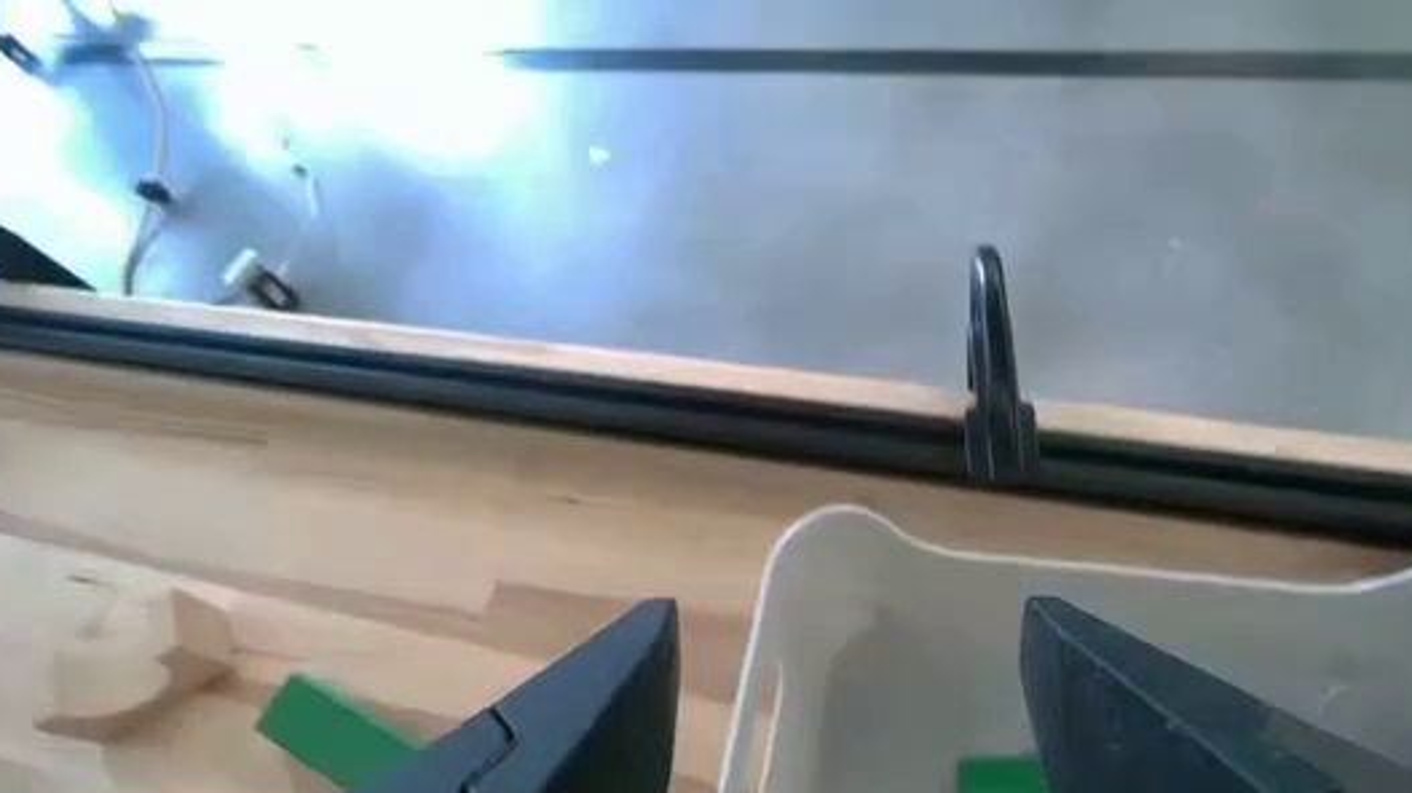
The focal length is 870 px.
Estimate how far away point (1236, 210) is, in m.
1.481
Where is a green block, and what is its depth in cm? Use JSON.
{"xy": [317, 724], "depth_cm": 32.5}
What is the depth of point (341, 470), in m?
0.398
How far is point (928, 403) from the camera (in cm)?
34.1
